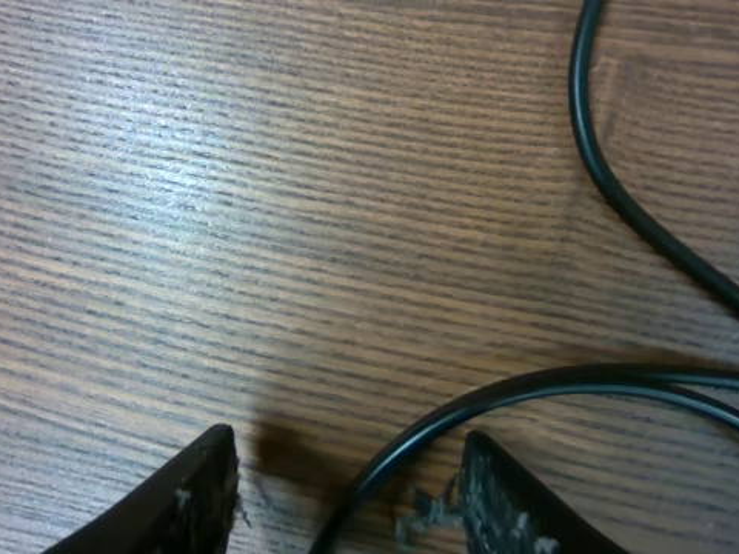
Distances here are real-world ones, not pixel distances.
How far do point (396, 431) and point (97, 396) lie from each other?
6.5 centimetres

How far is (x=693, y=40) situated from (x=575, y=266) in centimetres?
4.7

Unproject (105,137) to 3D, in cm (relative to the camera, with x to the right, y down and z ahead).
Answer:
(-5.6, -3.0, 10.4)

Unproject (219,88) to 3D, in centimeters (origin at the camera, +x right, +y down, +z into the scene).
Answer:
(-3.1, -3.9, 10.2)

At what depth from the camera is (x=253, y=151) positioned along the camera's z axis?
10.2 cm

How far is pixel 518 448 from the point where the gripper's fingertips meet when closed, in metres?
0.033

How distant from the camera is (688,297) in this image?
0.314 ft

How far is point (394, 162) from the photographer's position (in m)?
0.100

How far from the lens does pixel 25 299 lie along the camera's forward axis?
107mm

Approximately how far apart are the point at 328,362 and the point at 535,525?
51mm

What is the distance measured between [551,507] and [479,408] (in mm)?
34

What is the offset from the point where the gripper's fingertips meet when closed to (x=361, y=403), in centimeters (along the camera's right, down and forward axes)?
(0.2, -0.8, 0.6)

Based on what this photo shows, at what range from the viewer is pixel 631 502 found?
98mm

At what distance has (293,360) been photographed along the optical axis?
4.03 inches

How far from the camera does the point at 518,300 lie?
9.8 cm

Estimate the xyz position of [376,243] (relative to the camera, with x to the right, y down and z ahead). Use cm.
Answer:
(0.1, -0.7, 10.0)

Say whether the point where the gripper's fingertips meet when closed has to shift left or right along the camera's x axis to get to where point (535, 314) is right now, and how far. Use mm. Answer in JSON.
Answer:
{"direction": "right", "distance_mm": 36}

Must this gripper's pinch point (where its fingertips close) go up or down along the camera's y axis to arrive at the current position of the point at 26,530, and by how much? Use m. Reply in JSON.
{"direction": "down", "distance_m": 0.023}

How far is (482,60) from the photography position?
0.098m

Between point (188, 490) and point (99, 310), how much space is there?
54 millimetres

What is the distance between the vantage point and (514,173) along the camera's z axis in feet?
0.321
